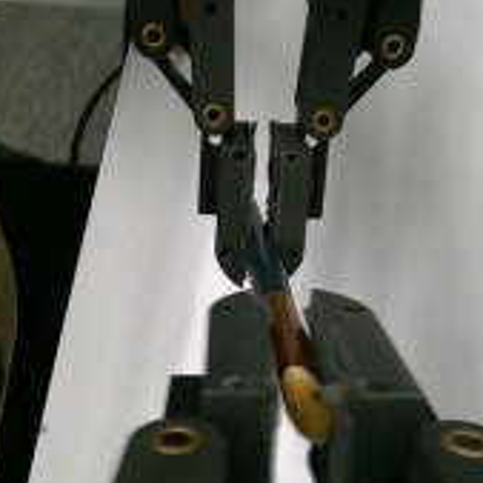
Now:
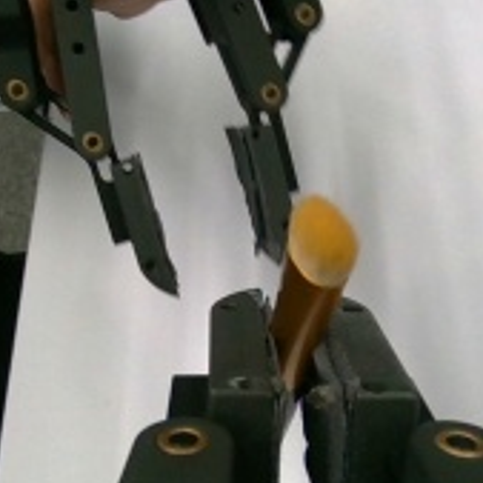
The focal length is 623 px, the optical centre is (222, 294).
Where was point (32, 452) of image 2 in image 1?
[81, 385]
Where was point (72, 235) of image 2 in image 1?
[146, 167]
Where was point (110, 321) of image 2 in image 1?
[175, 265]
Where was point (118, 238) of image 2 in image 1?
moved
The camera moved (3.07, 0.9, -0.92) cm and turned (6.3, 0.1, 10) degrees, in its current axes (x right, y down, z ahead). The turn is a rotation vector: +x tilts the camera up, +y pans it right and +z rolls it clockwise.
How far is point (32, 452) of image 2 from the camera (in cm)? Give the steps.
Same point in image 1: (81, 385)
Lens distortion: small
Without the rotation = (81, 385) rotated by (-6.3, -0.1, -10) degrees = (101, 480)
Parallax in x = 101 − 32 = 69 px
Pixels from centre = 101 − 222 = -121 px
Depth = (focal length × move right − pixels from centre × move ahead) ÷ parallax = (623 × 3.07 − (-121) × (-0.92)) ÷ 69 = (1912.61 − 111.32) ÷ 69 = 1801.29 ÷ 69 = 26.1 cm
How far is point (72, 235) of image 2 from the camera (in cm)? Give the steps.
Same point in image 1: (146, 167)
Lens distortion: small
Without the rotation = (146, 167) rotated by (-6.3, -0.1, -10) degrees = (131, 252)
Parallax in x = 131 − 72 = 59 px
Pixels from centre = 131 − 222 = -91 px
Depth = (focal length × move right − pixels from centre × move ahead) ÷ parallax = (623 × 3.07 − (-91) × (-0.92)) ÷ 59 = (1912.61 − 83.72) ÷ 59 = 1828.89 ÷ 59 = 31.0 cm
